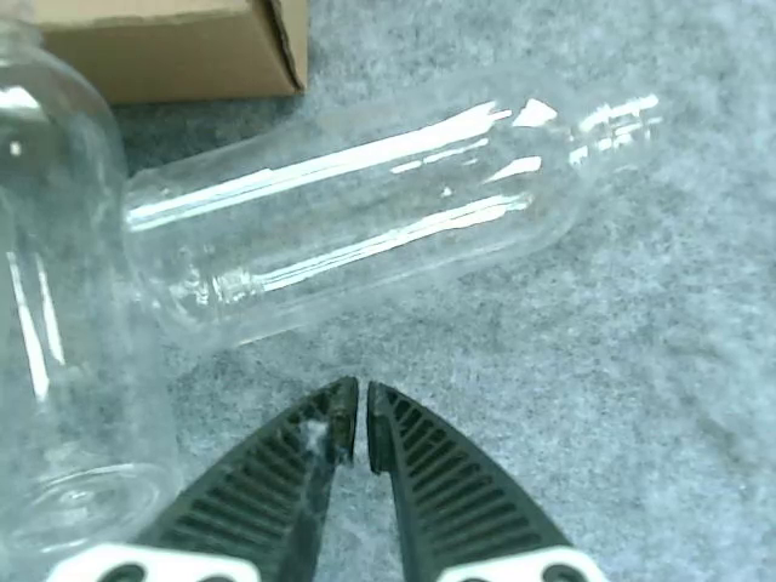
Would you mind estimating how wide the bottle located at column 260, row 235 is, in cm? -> ~5.0 centimetres
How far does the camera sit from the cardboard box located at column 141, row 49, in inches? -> ~4.6 inches
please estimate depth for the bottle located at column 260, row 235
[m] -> ~0.143 metres
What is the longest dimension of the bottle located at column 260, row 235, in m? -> ~0.142 metres
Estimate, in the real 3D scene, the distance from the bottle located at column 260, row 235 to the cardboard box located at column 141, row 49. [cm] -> ~4.9 centimetres
